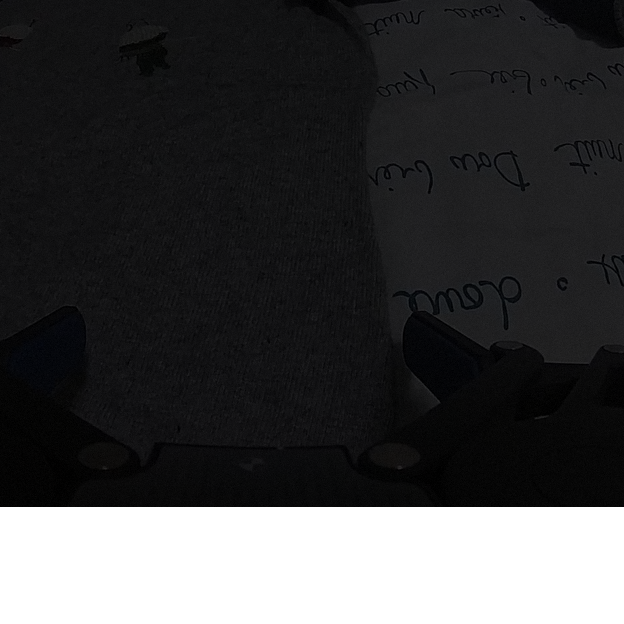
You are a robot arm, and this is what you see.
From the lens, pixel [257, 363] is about 16.5 cm away.
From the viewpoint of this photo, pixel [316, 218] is 19.6 cm away.
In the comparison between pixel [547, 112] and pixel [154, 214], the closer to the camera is pixel [154, 214].
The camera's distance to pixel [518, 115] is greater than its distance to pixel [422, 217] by 3.3 cm.
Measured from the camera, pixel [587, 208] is 19.3 cm away.
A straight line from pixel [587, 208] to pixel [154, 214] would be 18.8 cm long.
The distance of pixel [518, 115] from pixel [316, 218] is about 12.3 cm.
